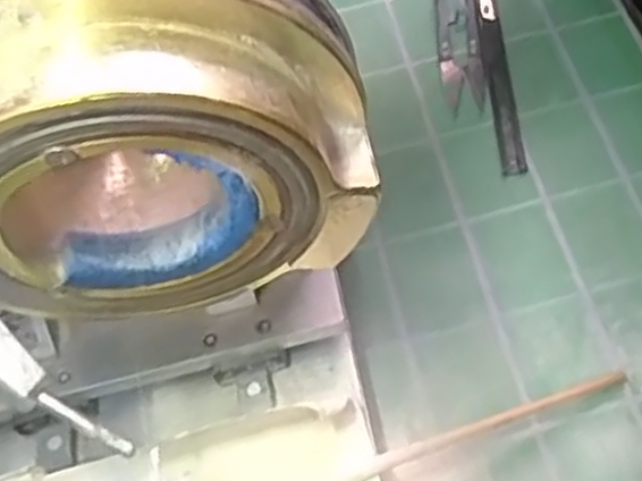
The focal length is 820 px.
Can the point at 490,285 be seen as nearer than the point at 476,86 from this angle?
Yes

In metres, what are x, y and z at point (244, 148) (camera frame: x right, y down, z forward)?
(-0.017, -0.021, 0.190)

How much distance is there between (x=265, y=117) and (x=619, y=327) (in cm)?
20.3

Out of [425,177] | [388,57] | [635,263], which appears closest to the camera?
[635,263]

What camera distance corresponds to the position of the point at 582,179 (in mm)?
359

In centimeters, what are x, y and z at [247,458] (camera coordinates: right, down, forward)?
(-2.4, 7.6, 30.1)

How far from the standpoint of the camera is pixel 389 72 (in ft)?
1.34

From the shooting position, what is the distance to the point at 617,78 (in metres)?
0.38

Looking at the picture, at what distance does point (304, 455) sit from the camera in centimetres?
29.6

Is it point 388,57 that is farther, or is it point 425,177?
point 388,57

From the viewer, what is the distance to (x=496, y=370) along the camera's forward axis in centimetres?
32.4

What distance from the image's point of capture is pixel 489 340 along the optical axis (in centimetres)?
33.2

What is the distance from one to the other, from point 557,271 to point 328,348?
10.3cm

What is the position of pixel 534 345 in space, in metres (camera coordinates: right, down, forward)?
(0.086, 0.042, 0.327)

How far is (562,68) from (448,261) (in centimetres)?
11.8

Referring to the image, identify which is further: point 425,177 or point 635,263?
point 425,177

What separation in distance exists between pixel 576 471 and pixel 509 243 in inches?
3.90

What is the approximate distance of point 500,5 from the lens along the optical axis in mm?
414

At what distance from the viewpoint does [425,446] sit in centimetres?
29.2

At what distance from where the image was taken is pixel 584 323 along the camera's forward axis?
325 millimetres

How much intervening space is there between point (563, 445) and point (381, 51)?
214 millimetres

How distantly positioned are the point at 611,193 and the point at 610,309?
57 millimetres

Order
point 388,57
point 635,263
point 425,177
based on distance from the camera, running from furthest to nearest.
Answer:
point 388,57 → point 425,177 → point 635,263
